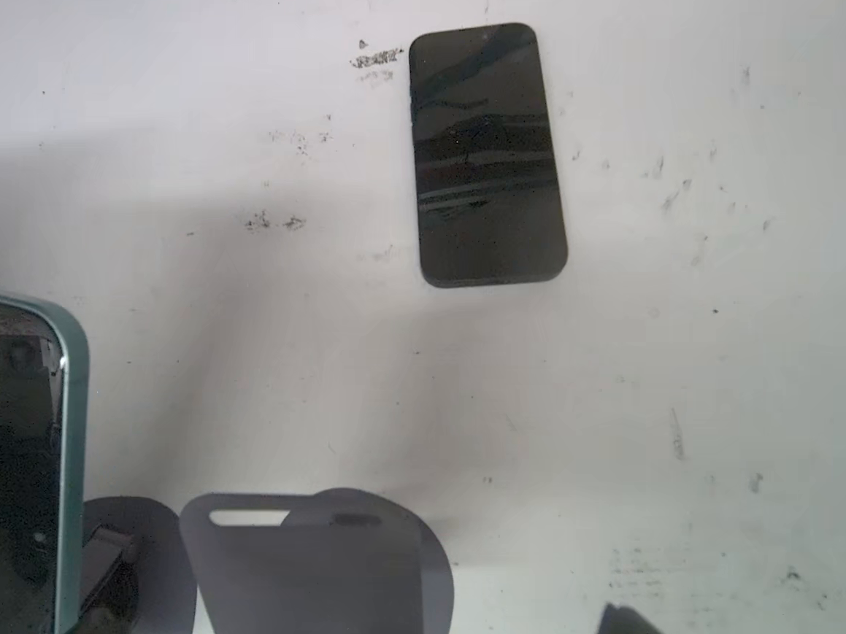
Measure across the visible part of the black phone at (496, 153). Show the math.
True span ≈ 7.1 cm
Edge pixels: (415, 161), (553, 149)
Apparent span = sqrt((553 - 415)^2 + (161 - 149)^2) = 139 px
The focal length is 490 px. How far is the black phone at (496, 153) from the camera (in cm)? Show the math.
Depth = focal length * true span / apparent span = 490 * 7.1 / 139 = 25.0 cm
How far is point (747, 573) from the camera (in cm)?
19.5
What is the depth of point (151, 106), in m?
0.303
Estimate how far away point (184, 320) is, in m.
0.256
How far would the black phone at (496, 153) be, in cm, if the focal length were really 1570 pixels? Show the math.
Depth = focal length * true span / apparent span = 1570 * 7.1 / 139 = 80.2 cm
